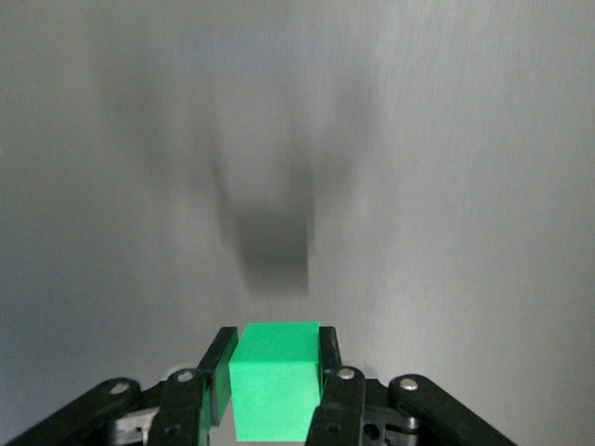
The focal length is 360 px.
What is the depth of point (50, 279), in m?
0.221
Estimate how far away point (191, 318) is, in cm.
22.1
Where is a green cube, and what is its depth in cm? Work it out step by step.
Position in the image: (273, 364)
Edges: (231, 382), (319, 382)
Size in the image = 319 - 231 = 88 px
True size ≈ 3.3 cm
Distance = focal length × true size / size in the image = 360 × 3.3 / 88 = 13.5 cm
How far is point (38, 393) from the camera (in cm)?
24.8
